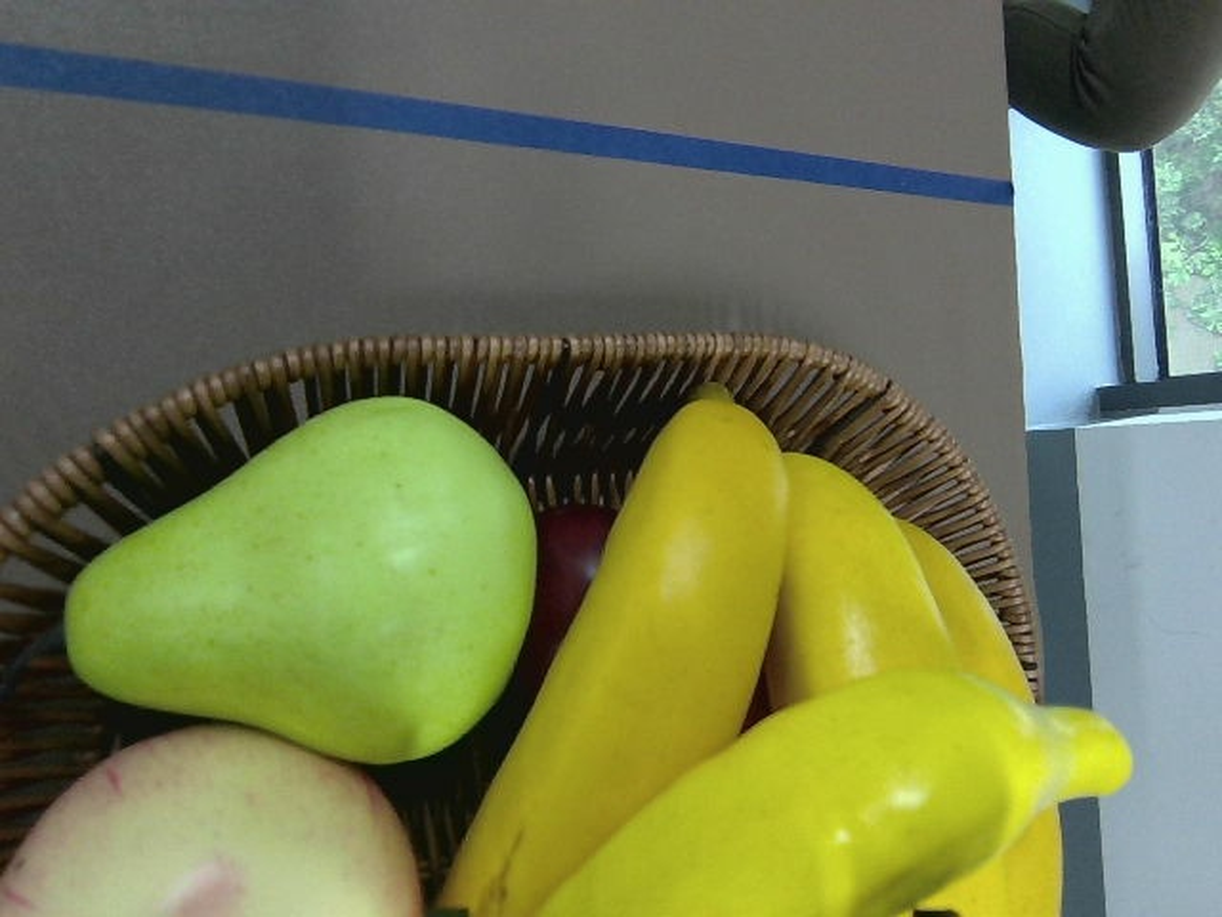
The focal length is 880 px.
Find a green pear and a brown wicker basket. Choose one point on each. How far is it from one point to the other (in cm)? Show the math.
Green pear: at (333, 600), depth ≈ 16.1 cm
Brown wicker basket: at (569, 409), depth ≈ 23.4 cm
Offset across the image ≈ 5.6 cm
Depth offset = 23.4 − 16.1 = 7.3 cm
Distance = √(offset across the image² + depth offset²) = √(5.6² + 7.3²) = 9.2 cm
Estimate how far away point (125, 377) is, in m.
0.209
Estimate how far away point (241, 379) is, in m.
0.183
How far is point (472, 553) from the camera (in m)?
0.169
